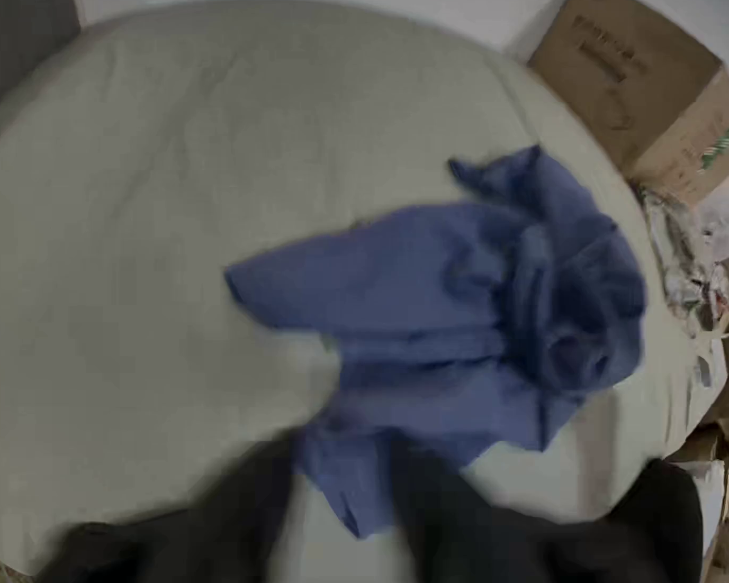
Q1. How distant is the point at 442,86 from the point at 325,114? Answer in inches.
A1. approx. 9.5 inches

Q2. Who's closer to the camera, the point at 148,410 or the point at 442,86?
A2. the point at 148,410

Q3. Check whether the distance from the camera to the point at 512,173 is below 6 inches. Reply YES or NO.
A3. NO

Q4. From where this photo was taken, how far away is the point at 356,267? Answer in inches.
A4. approx. 7.7 inches

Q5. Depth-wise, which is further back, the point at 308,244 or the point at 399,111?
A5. the point at 399,111

